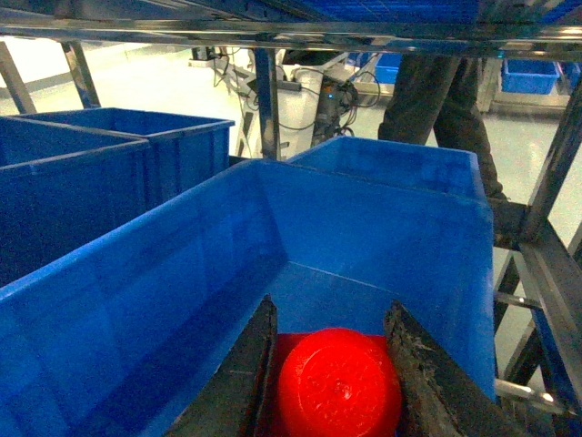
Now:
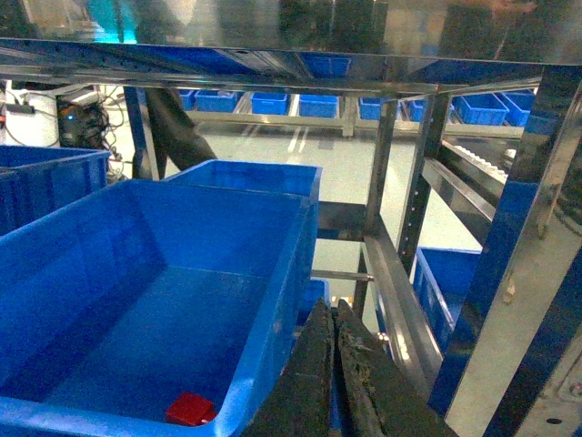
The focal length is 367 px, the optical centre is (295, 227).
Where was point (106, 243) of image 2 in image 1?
[227, 232]
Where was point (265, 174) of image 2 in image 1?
[400, 157]
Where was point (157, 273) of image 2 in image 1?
[277, 269]
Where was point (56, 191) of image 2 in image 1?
[183, 165]
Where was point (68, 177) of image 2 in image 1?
[194, 149]
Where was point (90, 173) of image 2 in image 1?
[214, 145]
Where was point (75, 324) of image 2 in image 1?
[188, 322]
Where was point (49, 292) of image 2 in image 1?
[165, 288]
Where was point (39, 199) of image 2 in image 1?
[167, 173]
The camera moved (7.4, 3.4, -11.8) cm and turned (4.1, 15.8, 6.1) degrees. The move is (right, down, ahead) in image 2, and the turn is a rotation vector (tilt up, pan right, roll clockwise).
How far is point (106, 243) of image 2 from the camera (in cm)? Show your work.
In image 1: (227, 232)
Lens distortion: small
Without the rotation = (227, 232) rotated by (-4.1, -15.8, -6.1) degrees = (116, 274)
Disparity in y = 274 - 243 = 31 px
Pixels from centre = 274 - 227 = 47 px
Depth = (focal length * move down - pixels from centre * move ahead) / disparity = (367 * 3.4 - 47 * (-11.8)) / 31 = (1247.8 - (-554.6)) / 31 = 1802.4 / 31 = 58.1 cm
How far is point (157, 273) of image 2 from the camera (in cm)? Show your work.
In image 1: (277, 269)
Lens distortion: small
Without the rotation = (277, 269) rotated by (-4.1, -15.8, -6.1) degrees = (177, 306)
Disparity in y = 306 - 273 = 33 px
Pixels from centre = 306 - 227 = 79 px
Depth = (focal length * move down - pixels from centre * move ahead) / disparity = (367 * 3.4 - 79 * (-11.8)) / 33 = (1247.8 - (-932.2)) / 33 = 2180 / 33 = 66.1 cm
